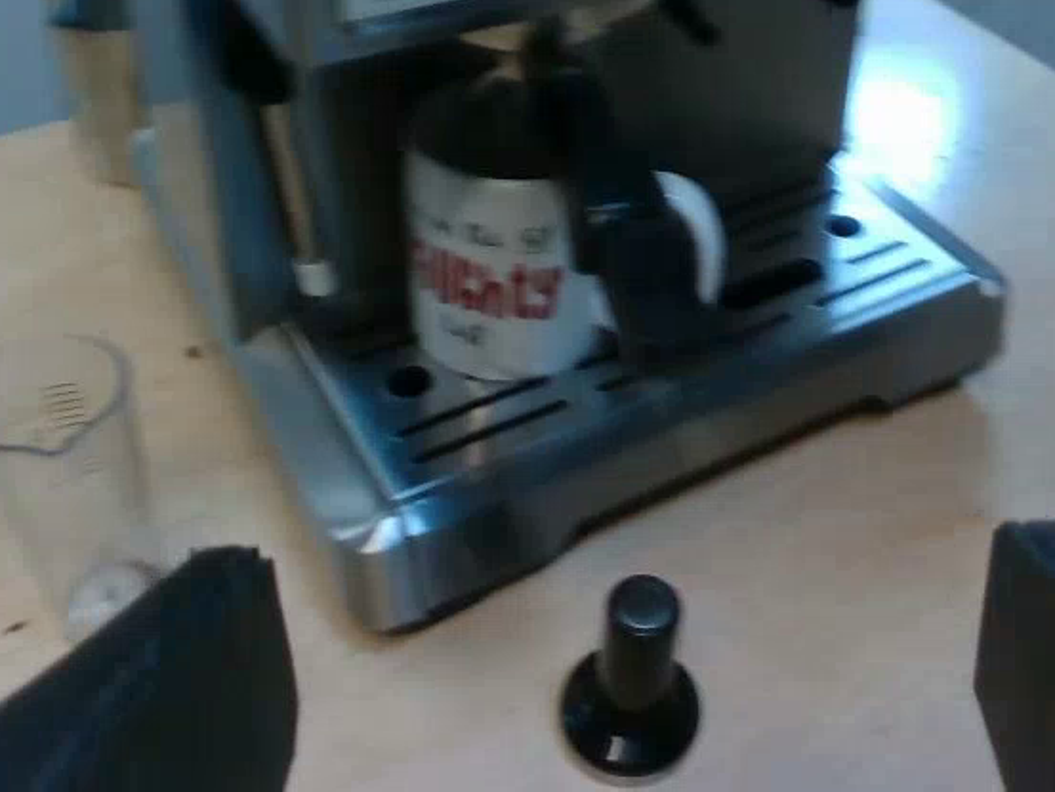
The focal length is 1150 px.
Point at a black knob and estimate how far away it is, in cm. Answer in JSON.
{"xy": [628, 697], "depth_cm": 38.0}
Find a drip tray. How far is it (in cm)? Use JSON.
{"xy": [857, 304], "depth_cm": 50.0}
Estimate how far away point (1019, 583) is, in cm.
10.9
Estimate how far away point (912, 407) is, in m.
0.535
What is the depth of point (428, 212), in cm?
40.8
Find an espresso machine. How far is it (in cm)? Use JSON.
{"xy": [306, 4], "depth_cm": 28.0}
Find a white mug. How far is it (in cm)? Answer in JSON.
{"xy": [504, 310], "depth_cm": 42.2}
